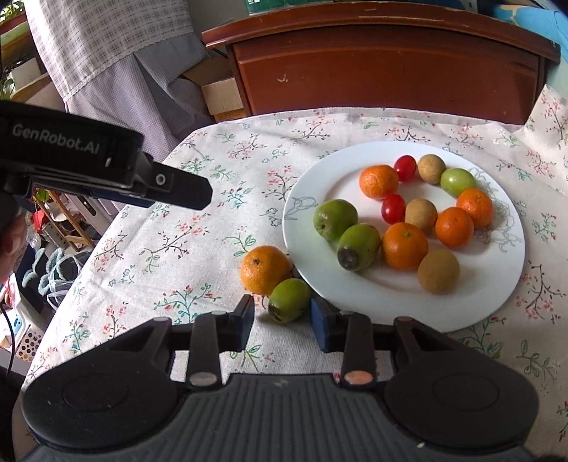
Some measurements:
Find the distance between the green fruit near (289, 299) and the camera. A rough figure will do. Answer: Approximately 15cm.
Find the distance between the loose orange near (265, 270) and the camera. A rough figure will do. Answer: Approximately 17cm.
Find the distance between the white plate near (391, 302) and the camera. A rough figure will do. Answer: Approximately 15cm.
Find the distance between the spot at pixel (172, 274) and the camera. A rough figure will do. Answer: Approximately 22cm.
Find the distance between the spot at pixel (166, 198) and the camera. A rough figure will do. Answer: Approximately 11cm.
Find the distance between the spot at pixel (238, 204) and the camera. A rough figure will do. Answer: Approximately 26cm.
